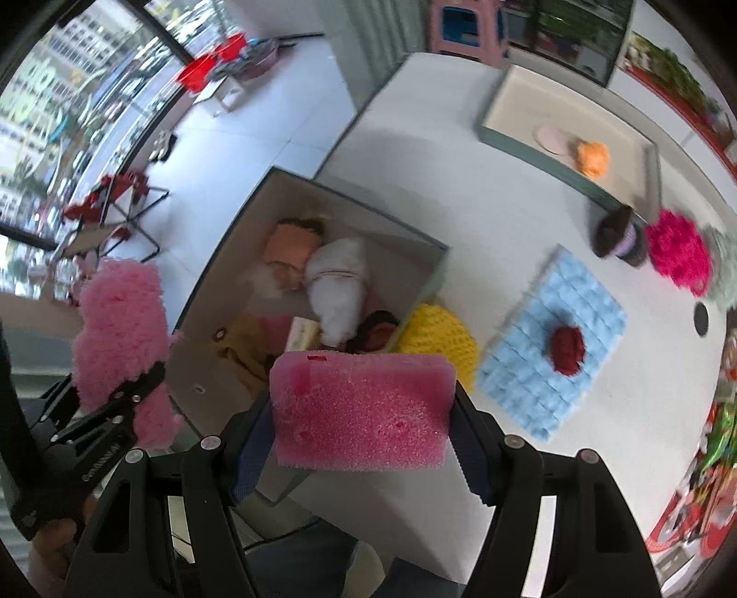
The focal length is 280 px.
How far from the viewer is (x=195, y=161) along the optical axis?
1.263 meters

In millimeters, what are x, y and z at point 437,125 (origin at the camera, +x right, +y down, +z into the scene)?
(109, -272, 331)

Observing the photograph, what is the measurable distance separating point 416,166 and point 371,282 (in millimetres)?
171

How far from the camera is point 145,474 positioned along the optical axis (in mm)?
52

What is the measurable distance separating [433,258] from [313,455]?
0.190 metres

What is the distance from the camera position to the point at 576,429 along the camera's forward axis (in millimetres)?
238

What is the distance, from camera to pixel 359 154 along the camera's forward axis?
35.2 centimetres

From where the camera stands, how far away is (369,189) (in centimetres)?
34.0

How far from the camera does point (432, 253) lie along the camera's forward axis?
225mm

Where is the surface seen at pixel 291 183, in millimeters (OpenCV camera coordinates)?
(-75, -141, 276)

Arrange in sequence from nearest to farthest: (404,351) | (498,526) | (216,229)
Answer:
(498,526) → (404,351) → (216,229)

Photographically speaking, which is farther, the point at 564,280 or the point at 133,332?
the point at 564,280

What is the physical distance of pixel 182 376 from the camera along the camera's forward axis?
0.996 feet

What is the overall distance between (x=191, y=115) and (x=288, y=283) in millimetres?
2130

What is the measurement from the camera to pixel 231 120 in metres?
1.247

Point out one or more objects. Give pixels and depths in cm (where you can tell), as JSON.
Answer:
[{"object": "open box", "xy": [433, 272]}, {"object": "yellow net", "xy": [438, 335]}, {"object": "pink sponge", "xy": [362, 409], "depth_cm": 9.5}]

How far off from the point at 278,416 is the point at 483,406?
24.4 centimetres

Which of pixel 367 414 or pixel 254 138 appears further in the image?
pixel 254 138
